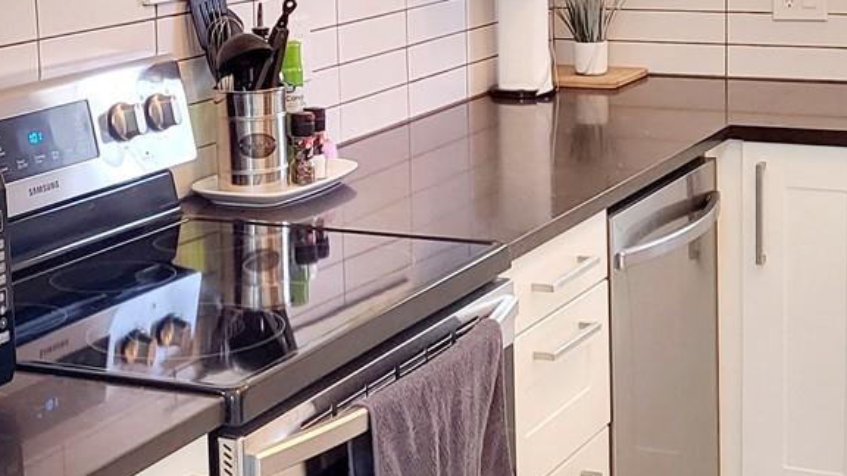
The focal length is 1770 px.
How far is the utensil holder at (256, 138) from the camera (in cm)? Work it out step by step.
Edges: (255, 90), (258, 188)
Actual size ≈ 16.9 cm
Apparent size = sqrt((258 - 255)^2 + (188 - 90)^2) = 98 px
Depth = focal length * actual size / apparent size = 1770 * 16.9 / 98 = 305.2 cm
